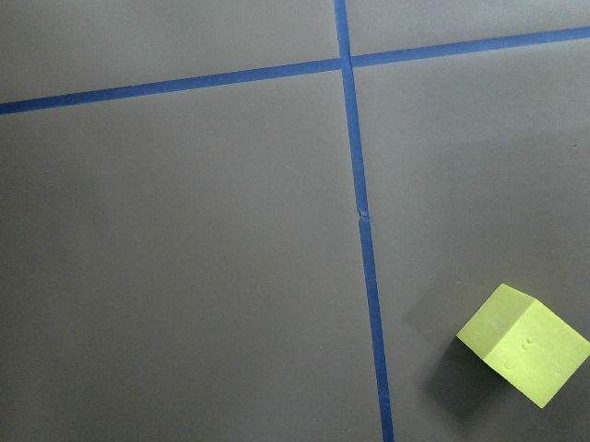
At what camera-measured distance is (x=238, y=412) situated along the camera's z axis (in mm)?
394

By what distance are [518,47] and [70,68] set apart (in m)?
0.397

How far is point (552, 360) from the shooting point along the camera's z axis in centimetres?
31.9

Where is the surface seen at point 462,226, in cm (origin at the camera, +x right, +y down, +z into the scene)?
(14.8, 0.2, 38.0)

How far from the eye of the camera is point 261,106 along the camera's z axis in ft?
1.252

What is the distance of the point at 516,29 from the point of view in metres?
0.371

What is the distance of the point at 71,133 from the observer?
38.8 centimetres

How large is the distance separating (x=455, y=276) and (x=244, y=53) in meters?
0.273

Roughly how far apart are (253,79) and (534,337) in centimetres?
30.9

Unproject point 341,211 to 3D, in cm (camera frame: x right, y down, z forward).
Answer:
(4.1, -1.1, 38.3)

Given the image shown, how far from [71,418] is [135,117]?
0.940 ft

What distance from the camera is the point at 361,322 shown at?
387 mm

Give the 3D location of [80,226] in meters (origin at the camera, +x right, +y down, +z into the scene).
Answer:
(-0.196, 0.002, 0.391)

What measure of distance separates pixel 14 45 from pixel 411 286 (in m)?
0.420

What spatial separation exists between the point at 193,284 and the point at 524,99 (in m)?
0.336

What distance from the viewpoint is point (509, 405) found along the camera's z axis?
1.265 feet

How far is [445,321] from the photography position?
384mm

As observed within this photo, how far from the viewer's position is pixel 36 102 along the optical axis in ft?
1.274
